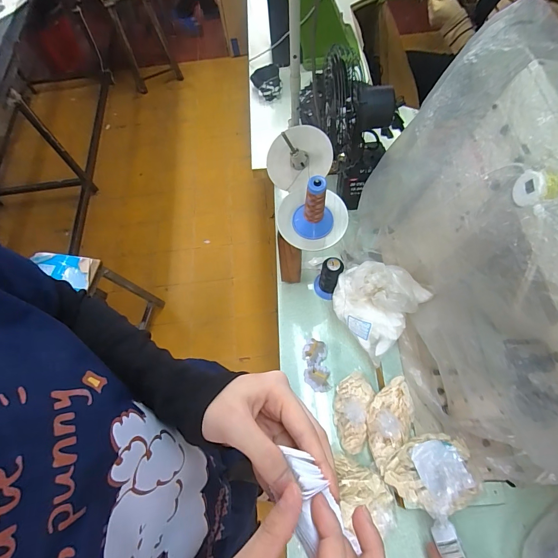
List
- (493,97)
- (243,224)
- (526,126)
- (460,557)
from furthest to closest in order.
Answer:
(243,224) > (460,557) > (493,97) > (526,126)

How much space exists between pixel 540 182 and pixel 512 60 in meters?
0.198

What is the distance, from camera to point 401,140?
591 mm

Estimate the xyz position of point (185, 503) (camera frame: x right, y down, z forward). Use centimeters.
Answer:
(-7.8, 18.8, 27.6)

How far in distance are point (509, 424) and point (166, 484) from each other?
1.582 feet

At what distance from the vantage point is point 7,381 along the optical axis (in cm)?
19.2

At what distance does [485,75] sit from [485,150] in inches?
4.81

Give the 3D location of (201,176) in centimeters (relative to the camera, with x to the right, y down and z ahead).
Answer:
(-42.9, -56.4, 181.6)

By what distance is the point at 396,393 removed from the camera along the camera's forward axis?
58.8cm

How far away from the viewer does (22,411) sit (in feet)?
0.620

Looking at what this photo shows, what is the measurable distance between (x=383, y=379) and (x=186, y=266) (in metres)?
1.219

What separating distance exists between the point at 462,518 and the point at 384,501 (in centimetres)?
16.9

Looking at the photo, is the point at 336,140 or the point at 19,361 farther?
the point at 336,140

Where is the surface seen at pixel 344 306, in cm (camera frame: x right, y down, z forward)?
(12.6, 5.3, 63.7)

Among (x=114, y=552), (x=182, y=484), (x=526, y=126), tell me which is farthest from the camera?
(x=526, y=126)

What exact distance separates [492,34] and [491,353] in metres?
0.458

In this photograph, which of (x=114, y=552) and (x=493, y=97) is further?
(x=493, y=97)

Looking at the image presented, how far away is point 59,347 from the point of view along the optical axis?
0.231 metres

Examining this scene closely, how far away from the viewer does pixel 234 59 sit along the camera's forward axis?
6.472 ft

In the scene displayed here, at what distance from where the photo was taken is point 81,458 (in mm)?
203

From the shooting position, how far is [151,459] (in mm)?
246

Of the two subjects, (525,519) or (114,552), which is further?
(525,519)

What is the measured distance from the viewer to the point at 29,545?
177 mm
